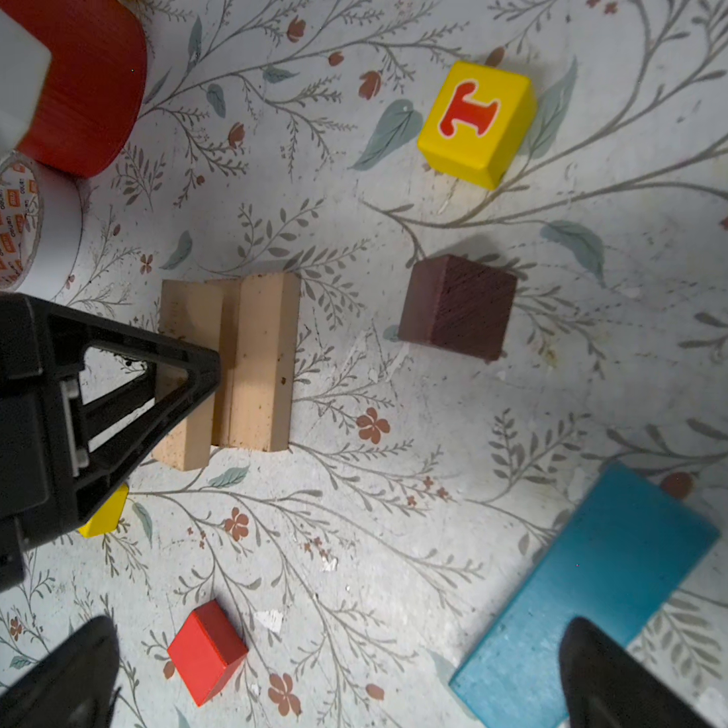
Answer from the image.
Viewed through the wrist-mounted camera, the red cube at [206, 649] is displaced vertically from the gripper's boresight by 0.108 metres down.
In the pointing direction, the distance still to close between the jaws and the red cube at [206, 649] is 0.074 metres.
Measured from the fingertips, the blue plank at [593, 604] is 0.085 metres away.
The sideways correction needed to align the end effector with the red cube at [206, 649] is 0.060 metres to the left.
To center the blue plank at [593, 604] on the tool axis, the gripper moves 0.076 metres to the right and 0.025 metres down.
